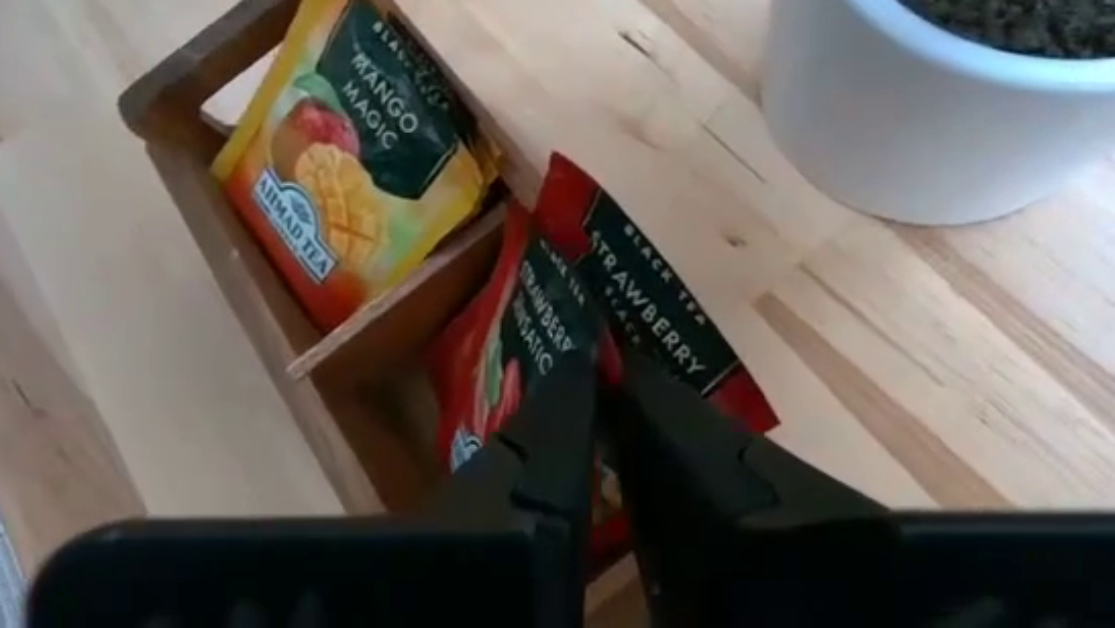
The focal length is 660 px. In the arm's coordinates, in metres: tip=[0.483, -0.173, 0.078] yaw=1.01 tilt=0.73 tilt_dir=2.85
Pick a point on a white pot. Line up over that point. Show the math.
White pot: pixel (987, 88)
Spot straight below the gripper: (645, 421)
Error right in the image ≈ 0.068 m
Error up in the image ≈ 0.048 m
Image right, in the arm's axes = (cos(yaw), sin(yaw)) = (cos(1.01), sin(1.01)) = (0.532, 0.847)
Image up, in the arm's axes = (-sin(yaw), cos(yaw)) = (-0.847, 0.532)
Move = error right · image right + error up · image up = 0.068 · (0.532, 0.847) + 0.048 · (-0.847, 0.532) = (-0.004, 0.083) m
Goal = tip + move = (0.483, -0.173) + (-0.004, 0.083) = (0.479, -0.090) m
Length of the move = √((-0.004)² + 0.083²) = 0.083 m
Lined up already (within 0.02 m)? 0.083 ≥ 0.02, so no
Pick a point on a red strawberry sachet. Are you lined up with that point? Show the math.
Red strawberry sachet: pixel (649, 310)
Spot straight below the gripper: (645, 421)
Error right in the image ≈ 0.008 m
Error up in the image ≈ 0.010 m
Image right, in the arm's axes = (cos(yaw), sin(yaw)) = (cos(1.01), sin(1.01)) = (0.532, 0.847)
Image up, in the arm's axes = (-sin(yaw), cos(yaw)) = (-0.847, 0.532)
Move = error right · image right + error up · image up = 0.008 · (0.532, 0.847) + 0.010 · (-0.847, 0.532) = (-0.004, 0.012) m
Goal = tip + move = (0.483, -0.173) + (-0.004, 0.012) = (0.479, -0.161) m
Length of the move = √((-0.004)² + 0.012²) = 0.013 m
Lined up (within 0.02 m)? 0.013 < 0.02, so yes
